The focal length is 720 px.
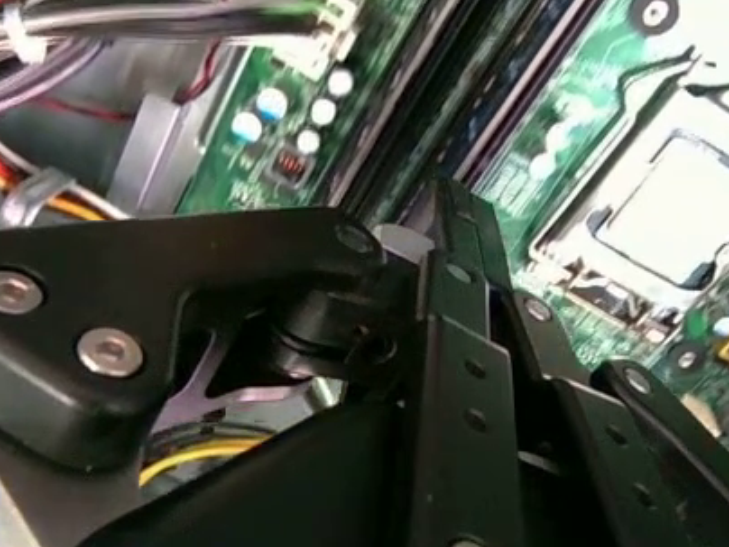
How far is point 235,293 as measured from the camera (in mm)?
99

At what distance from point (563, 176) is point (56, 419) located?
152mm

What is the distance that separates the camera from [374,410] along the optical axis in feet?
0.295

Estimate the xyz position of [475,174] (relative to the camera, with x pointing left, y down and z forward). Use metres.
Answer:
(-0.030, -0.027, 0.191)

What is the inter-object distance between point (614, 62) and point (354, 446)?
13.2cm

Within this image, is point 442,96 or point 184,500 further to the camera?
point 442,96

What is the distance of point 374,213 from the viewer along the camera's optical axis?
0.197 metres

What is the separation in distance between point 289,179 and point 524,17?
0.073 m

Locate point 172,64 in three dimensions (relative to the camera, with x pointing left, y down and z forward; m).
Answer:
(0.054, -0.059, 0.204)

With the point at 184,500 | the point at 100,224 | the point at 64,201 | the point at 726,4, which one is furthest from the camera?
the point at 64,201

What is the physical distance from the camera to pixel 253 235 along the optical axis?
107 millimetres

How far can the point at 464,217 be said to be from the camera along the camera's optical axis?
154mm

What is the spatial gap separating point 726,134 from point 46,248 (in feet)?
0.525

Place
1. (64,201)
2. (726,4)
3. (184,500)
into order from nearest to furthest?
(184,500) → (726,4) → (64,201)

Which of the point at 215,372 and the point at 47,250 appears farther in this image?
the point at 215,372

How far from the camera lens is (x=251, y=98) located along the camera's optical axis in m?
0.187

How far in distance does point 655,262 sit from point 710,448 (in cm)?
9.3

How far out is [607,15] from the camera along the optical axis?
168 millimetres

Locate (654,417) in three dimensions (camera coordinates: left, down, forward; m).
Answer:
(-0.047, 0.023, 0.113)

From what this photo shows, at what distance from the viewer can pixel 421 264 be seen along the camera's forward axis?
0.128 m

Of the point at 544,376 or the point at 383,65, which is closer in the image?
the point at 544,376

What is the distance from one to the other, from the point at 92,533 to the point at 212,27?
0.098 metres

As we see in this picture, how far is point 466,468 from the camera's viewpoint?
7.6 centimetres
